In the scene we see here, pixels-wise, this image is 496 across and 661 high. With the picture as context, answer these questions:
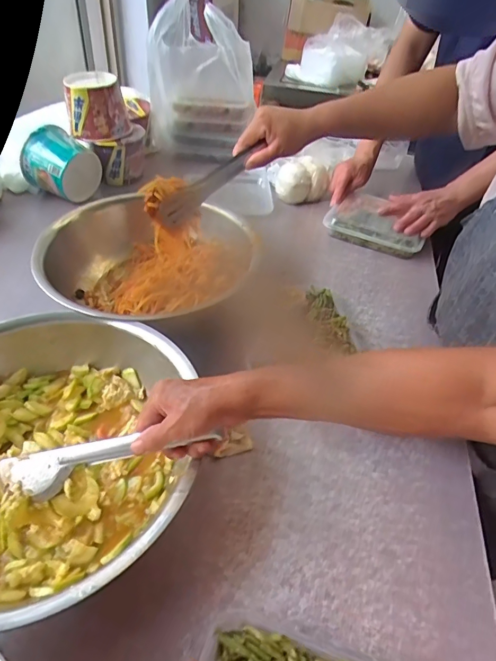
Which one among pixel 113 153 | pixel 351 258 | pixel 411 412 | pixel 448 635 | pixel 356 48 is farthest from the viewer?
pixel 356 48

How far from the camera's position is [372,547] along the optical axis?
476 mm

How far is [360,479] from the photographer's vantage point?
0.534 meters

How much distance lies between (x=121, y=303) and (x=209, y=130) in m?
0.657

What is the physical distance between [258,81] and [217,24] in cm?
129.7

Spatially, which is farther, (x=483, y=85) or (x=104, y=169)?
(x=104, y=169)

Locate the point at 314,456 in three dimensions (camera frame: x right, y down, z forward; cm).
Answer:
(8.8, 16.7, 55.9)

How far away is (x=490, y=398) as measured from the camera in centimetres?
30.5

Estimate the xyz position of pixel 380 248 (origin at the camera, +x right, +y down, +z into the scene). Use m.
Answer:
(0.275, -0.170, 0.875)

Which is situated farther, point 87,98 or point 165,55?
point 165,55

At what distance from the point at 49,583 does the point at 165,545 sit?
0.119m

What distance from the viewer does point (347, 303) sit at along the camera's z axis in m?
0.765

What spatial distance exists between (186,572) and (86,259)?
20.41 inches

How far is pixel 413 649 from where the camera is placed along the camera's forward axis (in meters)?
0.407

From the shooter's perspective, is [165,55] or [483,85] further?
[165,55]

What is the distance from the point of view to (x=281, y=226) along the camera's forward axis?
2.863 ft

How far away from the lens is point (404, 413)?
0.338 m

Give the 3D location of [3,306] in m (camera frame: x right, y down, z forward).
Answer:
(-0.423, -0.041, 0.729)

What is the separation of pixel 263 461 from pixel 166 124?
0.922m

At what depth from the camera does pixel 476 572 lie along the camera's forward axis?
0.465 metres

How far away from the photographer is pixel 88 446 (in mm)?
407

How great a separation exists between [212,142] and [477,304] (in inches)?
33.29

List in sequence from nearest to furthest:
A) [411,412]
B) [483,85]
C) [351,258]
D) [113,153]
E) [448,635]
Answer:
[411,412] → [448,635] → [483,85] → [351,258] → [113,153]
